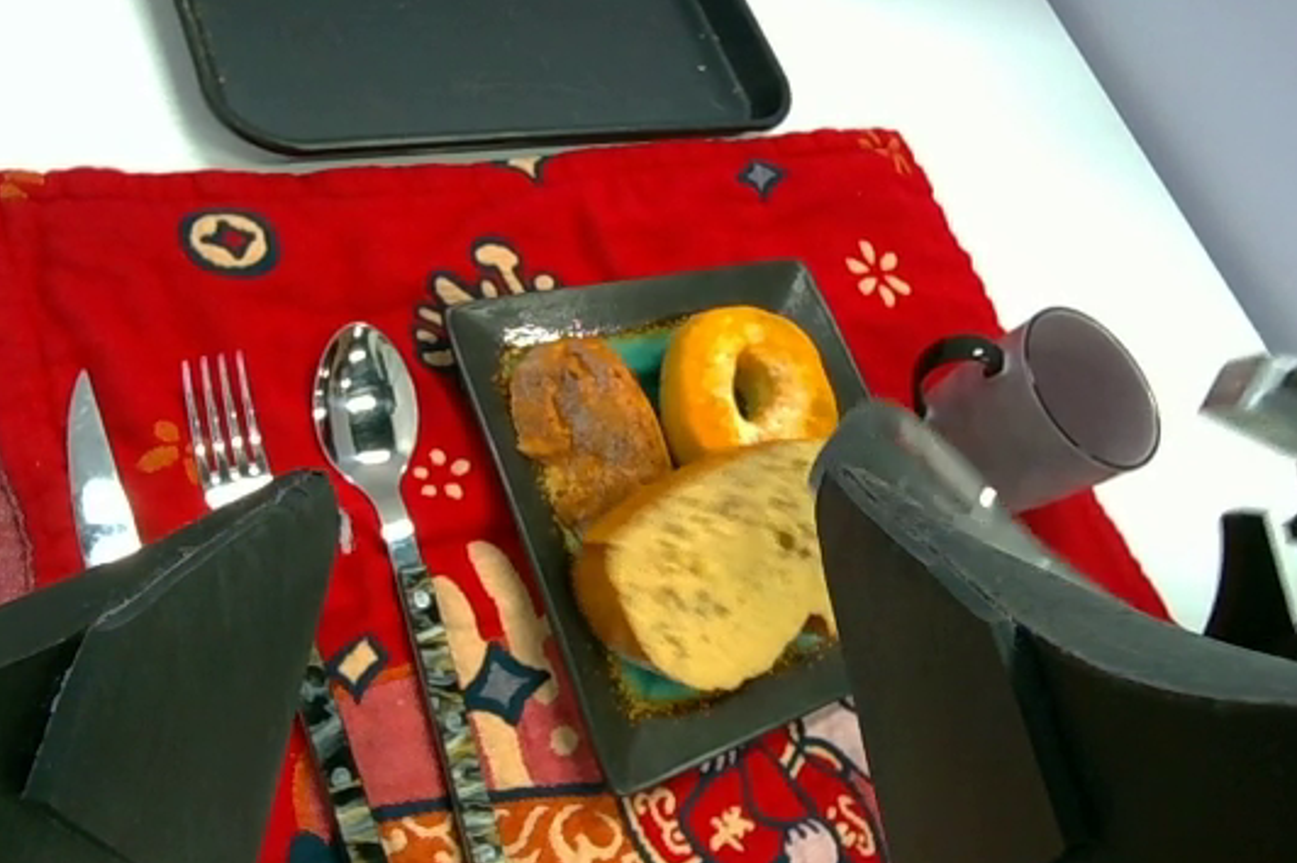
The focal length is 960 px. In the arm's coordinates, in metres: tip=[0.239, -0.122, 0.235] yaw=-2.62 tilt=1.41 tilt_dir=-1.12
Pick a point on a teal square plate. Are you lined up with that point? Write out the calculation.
Teal square plate: pixel (654, 727)
Going straight down, the gripper lands at: (327, 714)
Gap right in the picture ≈ 0.122 m
Gap up in the picture ≈ 0.003 m
Picture right, in the arm's axes = (cos(yaw), sin(yaw)) = (cos(-2.62), sin(-2.62)) = (-0.867, -0.498)
Picture up, in the arm's axes = (-sin(yaw), cos(yaw)) = (0.498, -0.867)
Move = gap right * picture right + gap up * picture up = 0.122 * (-0.867, -0.498) + 0.003 * (0.498, -0.867) = (-0.104, -0.063) m
Target = tip + move = (0.239, -0.122) + (-0.104, -0.063) = (0.135, -0.185) m
Distance to move = sqrt((-0.104)^2 + (-0.063)^2) = 0.122 m
Lined up (within 0.02 m)? 0.122 >= 0.02, so no
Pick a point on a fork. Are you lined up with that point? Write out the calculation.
Fork: pixel (230, 464)
Going straight down, the gripper lands at: (327, 714)
Gap right in the picture ≈ -0.046 m
Gap up in the picture ≈ 0.084 m
Picture right, in the arm's axes = (cos(yaw), sin(yaw)) = (cos(-2.62), sin(-2.62)) = (-0.867, -0.498)
Picture up, in the arm's axes = (-sin(yaw), cos(yaw)) = (0.498, -0.867)
Move = gap right * picture right + gap up * picture up = -0.046 * (-0.867, -0.498) + 0.084 * (0.498, -0.867) = (0.082, -0.050) m
Target = tip + move = (0.239, -0.122) + (0.082, -0.050) = (0.321, -0.172) m
Distance to move = sqrt(0.082^2 + (-0.050)^2) = 0.096 m
Lined up (within 0.02 m)? 0.096 >= 0.02, so no
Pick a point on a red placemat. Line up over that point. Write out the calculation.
Red placemat: pixel (118, 276)
Going straight down, the gripper lands at: (327, 714)
Gap right in the picture ≈ -0.098 m
Gap up in the picture ≈ 0.149 m
Picture right, in the arm's axes = (cos(yaw), sin(yaw)) = (cos(-2.62), sin(-2.62)) = (-0.867, -0.498)
Picture up, in the arm's axes = (-sin(yaw), cos(yaw)) = (0.498, -0.867)
Move = gap right * picture right + gap up * picture up = -0.098 * (-0.867, -0.498) + 0.149 * (0.498, -0.867) = (0.159, -0.080) m
Target = tip + move = (0.239, -0.122) + (0.159, -0.080) = (0.398, -0.202) m
Distance to move = sqrt(0.159^2 + (-0.080)^2) = 0.178 m
Lined up before moving (within 0.02 m)? 0.178 >= 0.02, so no
